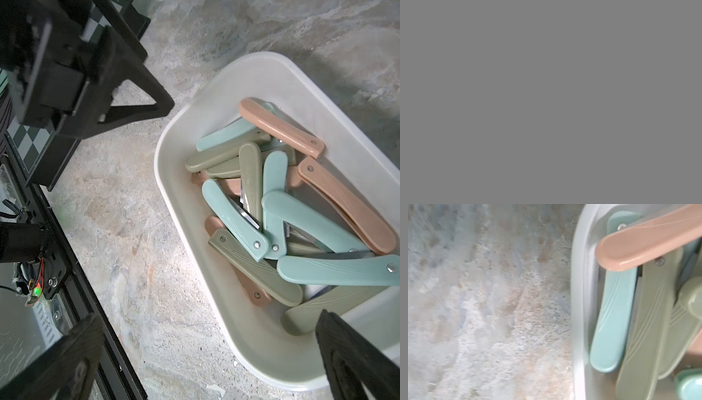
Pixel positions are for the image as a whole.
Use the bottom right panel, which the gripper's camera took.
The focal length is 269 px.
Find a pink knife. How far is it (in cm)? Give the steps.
Position in the image: (679, 225)
Endpoints: (672, 208), (688, 242)
Size in the image = sqrt((688 - 672)^2 + (242 - 208)^2) = 38 px
Physical size: about 2.1 cm
Depth = focal length * physical size / size in the image = 269 * 2.1 / 38 = 14.9 cm
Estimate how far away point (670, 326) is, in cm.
16.6
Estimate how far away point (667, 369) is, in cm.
16.9
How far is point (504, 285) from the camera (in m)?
0.194
